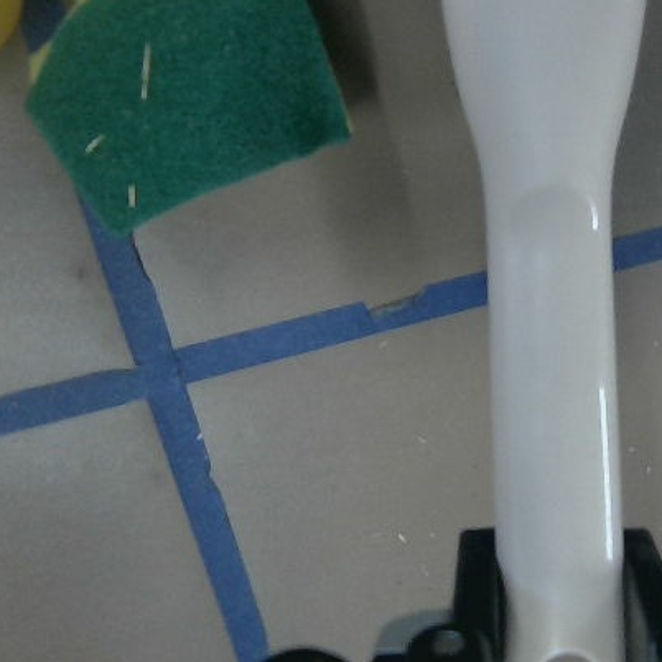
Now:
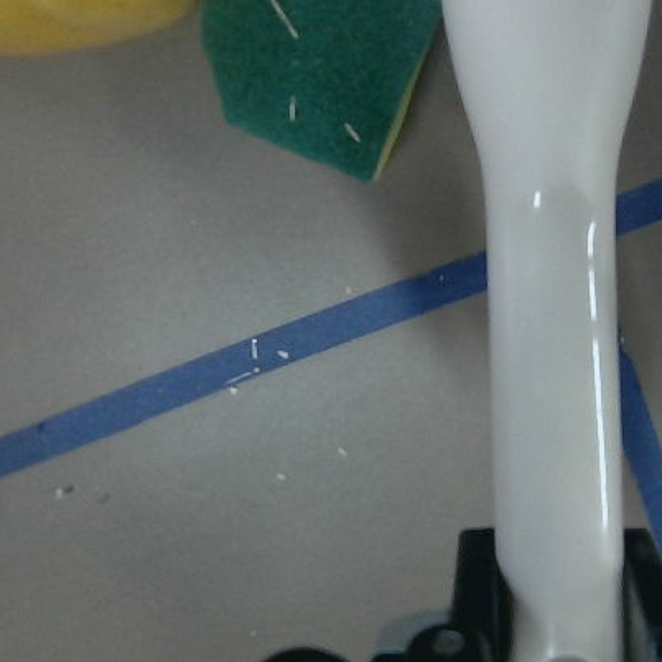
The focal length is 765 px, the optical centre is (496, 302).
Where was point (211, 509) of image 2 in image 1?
out of view
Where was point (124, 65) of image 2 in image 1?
out of view
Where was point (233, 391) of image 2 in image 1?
out of view
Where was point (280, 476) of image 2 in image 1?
out of view
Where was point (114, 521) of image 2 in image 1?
out of view
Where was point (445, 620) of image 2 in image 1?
on the gripper
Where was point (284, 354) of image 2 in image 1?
out of view
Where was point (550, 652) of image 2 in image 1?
moved
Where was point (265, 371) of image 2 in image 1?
out of view
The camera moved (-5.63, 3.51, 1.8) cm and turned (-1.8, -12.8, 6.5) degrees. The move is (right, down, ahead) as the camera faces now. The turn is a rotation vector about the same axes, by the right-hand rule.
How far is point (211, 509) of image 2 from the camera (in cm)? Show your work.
In image 1: out of view, so can't triangulate
Depth ≈ 20.1 cm
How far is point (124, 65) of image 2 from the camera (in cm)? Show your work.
In image 1: out of view, so can't triangulate
Depth ≈ 17.0 cm
